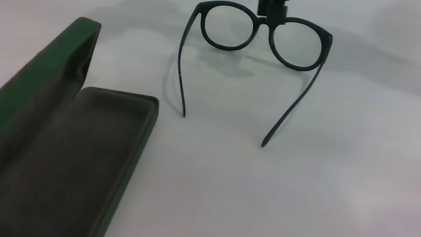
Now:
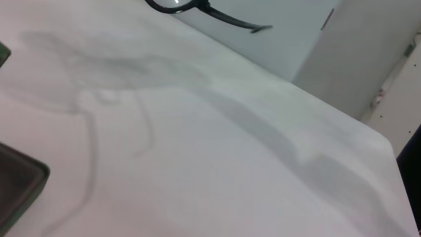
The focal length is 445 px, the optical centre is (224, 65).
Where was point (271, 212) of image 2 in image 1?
[342, 88]
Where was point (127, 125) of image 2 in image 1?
[204, 53]
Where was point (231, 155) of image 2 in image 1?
[298, 53]
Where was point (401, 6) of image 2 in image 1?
out of view
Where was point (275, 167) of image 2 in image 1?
[340, 52]
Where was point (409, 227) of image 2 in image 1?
out of view
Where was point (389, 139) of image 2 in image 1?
out of view
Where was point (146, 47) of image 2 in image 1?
out of view
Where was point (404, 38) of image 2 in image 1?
out of view
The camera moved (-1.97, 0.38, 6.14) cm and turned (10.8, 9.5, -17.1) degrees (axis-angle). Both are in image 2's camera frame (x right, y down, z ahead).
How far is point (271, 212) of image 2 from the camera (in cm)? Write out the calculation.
Same point in image 1: (342, 88)
Lens distortion: small
Without the rotation = (342, 88) rotated by (-10.8, -9.5, 17.1) degrees = (245, 194)
Shift in x = 245 - 271 = -26 px
Pixels from centre = 245 - 224 = 21 px
Depth = (focal length * move right - pixels from centre * move ahead) / shift = (445 * (-1.97) - 21 * 6.14) / (-26) = (-876.65 - 128.94) / (-26) = -1005.59 / (-26) = 38.7 cm
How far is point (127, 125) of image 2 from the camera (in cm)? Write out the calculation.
Same point in image 1: (204, 53)
Lens distortion: small
Without the rotation = (204, 53) rotated by (-10.8, -9.5, 17.1) degrees = (121, 120)
Shift in x = 121 - 127 = -6 px, too small to triangulate
Depth ~ 39.9 cm
